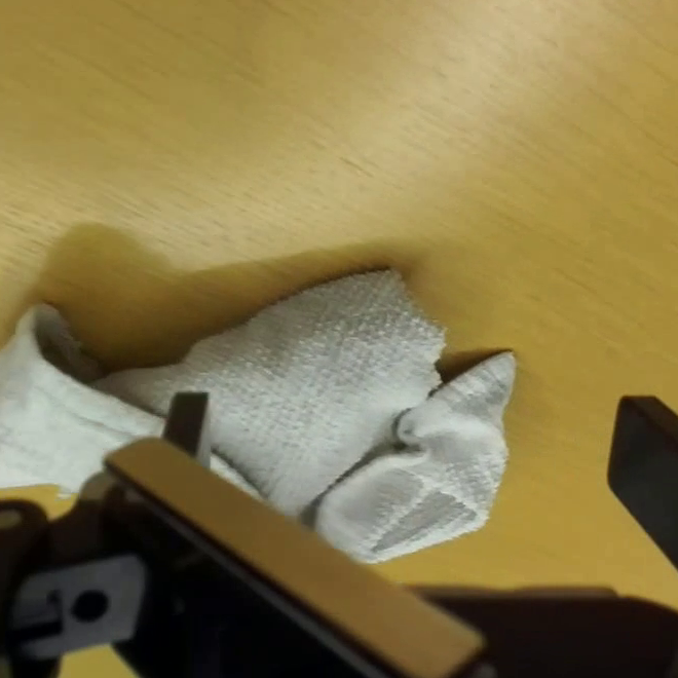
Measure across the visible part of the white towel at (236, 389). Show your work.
True span ~ 24.0 cm
Opposite edges: (5, 346), (504, 439)
Span in the image = sqrt((504 - 5)**2 + (439 - 346)**2) = 508 px
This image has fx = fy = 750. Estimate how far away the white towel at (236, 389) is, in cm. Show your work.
Depth = focal length * true span / span in the image = 750 * 24.0 / 508 = 35.4 cm
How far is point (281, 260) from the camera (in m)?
0.34
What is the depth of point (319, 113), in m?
0.30
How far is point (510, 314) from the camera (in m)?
0.37
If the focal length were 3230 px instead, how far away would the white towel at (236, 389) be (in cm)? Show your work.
Depth = focal length * true span / span in the image = 3230 * 24.0 / 508 = 152.6 cm
